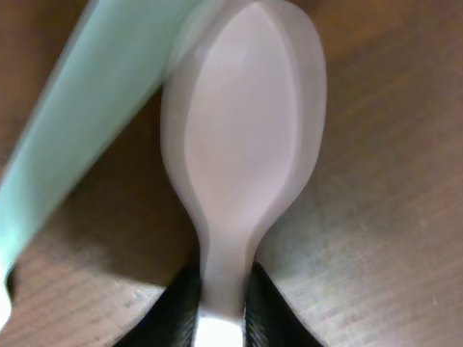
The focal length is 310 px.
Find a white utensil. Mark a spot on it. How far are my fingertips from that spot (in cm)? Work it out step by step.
Where the fingertips would meet: pixel (219, 287), depth ≈ 9.5 cm
White utensil: pixel (243, 120), depth ≈ 7.9 cm
Forward = object depth - fingertip depth = 7.9 - 9.5 = -1.6 cm
Right of the fingertips ≈ 0.6 cm
Down from the fingertips ≈ -4.8 cm
Straight-line distance = sqrt(forward^2 + right^2 + down^2) = sqrt((-1.6)^2 + 0.6^2 + (-4.8)^2) = 5.1 cm
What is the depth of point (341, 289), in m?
0.100
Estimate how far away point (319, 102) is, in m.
0.081
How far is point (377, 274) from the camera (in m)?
0.099
